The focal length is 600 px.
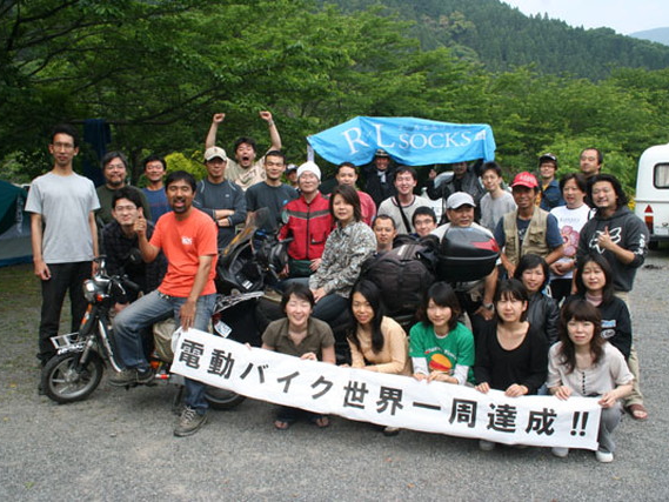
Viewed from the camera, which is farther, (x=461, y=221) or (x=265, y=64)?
(x=265, y=64)

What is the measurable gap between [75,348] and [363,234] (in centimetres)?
224

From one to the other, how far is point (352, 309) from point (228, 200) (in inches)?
85.3

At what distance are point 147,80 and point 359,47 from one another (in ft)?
31.5

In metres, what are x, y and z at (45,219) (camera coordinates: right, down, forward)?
(-2.31, -0.25, 4.84)

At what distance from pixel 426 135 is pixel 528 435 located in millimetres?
5022

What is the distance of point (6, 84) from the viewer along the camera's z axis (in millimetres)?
7353

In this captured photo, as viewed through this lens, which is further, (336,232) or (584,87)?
(584,87)

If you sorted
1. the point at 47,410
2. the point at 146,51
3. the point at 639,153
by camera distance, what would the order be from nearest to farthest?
the point at 47,410, the point at 146,51, the point at 639,153

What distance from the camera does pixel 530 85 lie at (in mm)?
26437

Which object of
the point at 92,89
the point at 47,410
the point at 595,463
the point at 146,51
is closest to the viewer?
the point at 595,463

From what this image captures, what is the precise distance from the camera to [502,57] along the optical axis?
3021 inches

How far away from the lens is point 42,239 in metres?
4.85

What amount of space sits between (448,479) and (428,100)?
17.6 m

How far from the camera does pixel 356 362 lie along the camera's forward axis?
416 centimetres

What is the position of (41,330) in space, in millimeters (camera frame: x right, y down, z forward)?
(-2372, 648, 4902)

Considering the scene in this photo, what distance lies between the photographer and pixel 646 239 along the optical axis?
14.5 ft

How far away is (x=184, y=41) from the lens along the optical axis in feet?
30.5

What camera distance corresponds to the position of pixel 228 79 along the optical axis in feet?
30.0

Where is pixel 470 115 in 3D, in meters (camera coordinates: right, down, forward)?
(4.48, -4.44, 19.69)

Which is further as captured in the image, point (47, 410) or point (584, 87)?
point (584, 87)

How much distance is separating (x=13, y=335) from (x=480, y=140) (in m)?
5.97

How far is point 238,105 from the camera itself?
9.46 metres
